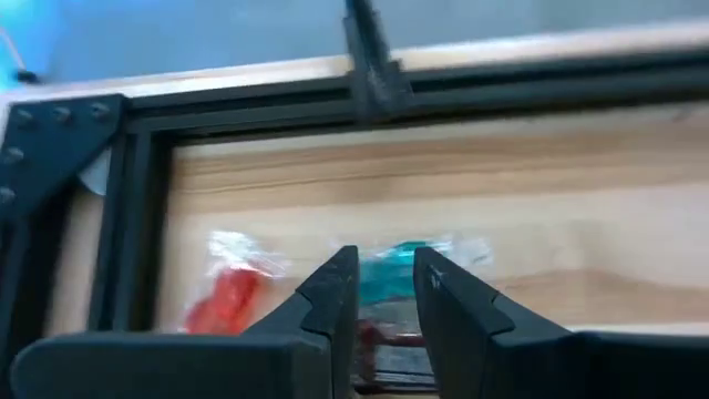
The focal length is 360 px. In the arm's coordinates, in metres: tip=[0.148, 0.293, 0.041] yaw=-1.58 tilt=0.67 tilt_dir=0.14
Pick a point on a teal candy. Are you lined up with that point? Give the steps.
Teal candy: pixel (394, 272)
Going straight down, the gripper lands at: (394, 280)
Gap right in the image ≈ 0.001 m
Gap up in the image ≈ 0.003 m
Image right, in the arm's axes = (cos(yaw), sin(yaw)) = (cos(-1.58), sin(-1.58)) = (-0.009, -1.000)
Image up, in the arm's axes = (-sin(yaw), cos(yaw)) = (1.000, -0.009)
Move = gap right * image right + gap up * image up = 0.001 * (-0.009, -1.000) + 0.003 * (1.000, -0.009) = (0.003, -0.001) m
Goal = tip + move = (0.148, 0.293) + (0.003, -0.001) = (0.151, 0.292) m
Distance to move = sqrt(0.003^2 + (-0.001)^2) = 0.003 m
Lined up (within 0.02 m)? 0.003 < 0.02, so yes
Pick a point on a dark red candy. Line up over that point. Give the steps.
Dark red candy: pixel (386, 335)
Going straight down, the gripper lands at: (394, 280)
Gap right in the image ≈ -0.004 m
Gap up in the image ≈ -0.022 m
Image right, in the arm's axes = (cos(yaw), sin(yaw)) = (cos(-1.58), sin(-1.58)) = (-0.009, -1.000)
Image up, in the arm's axes = (-sin(yaw), cos(yaw)) = (1.000, -0.009)
Move = gap right * image right + gap up * image up = -0.004 * (-0.009, -1.000) + (-0.022) * (1.000, -0.009) = (-0.022, 0.004) m
Goal = tip + move = (0.148, 0.293) + (-0.022, 0.004) = (0.126, 0.297) m
Distance to move = sqrt((-0.022)^2 + 0.004^2) = 0.022 m
Lined up before the move (within 0.02 m)? 0.022 >= 0.02, so no
